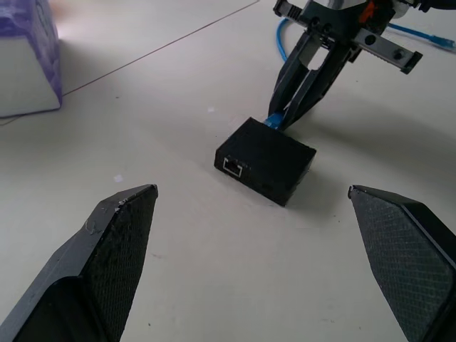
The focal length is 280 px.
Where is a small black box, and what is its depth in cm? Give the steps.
Location: (258, 156)
Edge pixels: (229, 138), (301, 179)
Size in pixels = sqrt((301 - 229)^2 + (179 - 138)^2) = 83 px
Physical size ≈ 6.1 cm
Distance from the camera = focal length * physical size / size in pixels = 280 * 6.1 / 83 = 20.6 cm
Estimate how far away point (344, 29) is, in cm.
19.0
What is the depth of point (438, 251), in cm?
6.1
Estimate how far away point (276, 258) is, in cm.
17.7
